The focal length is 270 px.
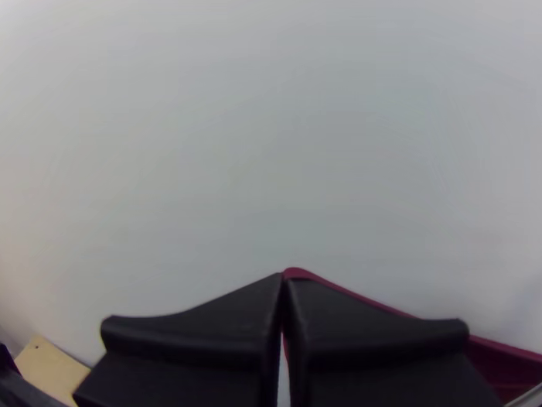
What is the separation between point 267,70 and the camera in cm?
15.3

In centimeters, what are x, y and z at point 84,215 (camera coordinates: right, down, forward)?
(-17.4, 1.0, 20.5)

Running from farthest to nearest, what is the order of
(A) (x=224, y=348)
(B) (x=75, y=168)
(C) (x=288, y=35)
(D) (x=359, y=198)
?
(B) (x=75, y=168), (D) (x=359, y=198), (C) (x=288, y=35), (A) (x=224, y=348)

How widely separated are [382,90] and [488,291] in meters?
0.205

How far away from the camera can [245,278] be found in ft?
0.656

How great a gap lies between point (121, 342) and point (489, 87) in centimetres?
23.4

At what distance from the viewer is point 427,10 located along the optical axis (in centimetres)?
12.2

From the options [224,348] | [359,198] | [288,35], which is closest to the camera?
[224,348]

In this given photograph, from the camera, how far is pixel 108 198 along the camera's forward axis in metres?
0.196

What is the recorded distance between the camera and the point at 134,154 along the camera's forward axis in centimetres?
18.1

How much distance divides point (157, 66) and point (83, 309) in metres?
0.281

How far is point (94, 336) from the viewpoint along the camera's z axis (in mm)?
258

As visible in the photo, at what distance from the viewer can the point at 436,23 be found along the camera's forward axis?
0.124 m

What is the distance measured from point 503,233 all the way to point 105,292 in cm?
38.3

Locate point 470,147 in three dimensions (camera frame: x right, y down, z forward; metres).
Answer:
(0.141, -0.041, 0.148)

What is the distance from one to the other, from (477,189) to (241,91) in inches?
7.21

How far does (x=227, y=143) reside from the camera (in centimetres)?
17.1

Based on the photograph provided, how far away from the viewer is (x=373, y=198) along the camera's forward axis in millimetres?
169

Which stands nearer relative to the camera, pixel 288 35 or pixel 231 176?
pixel 288 35

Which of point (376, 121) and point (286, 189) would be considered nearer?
point (376, 121)

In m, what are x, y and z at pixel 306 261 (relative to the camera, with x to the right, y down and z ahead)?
(0.026, 0.042, 0.189)

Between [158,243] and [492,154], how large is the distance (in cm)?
27.0

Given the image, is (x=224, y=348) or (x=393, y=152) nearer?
(x=224, y=348)
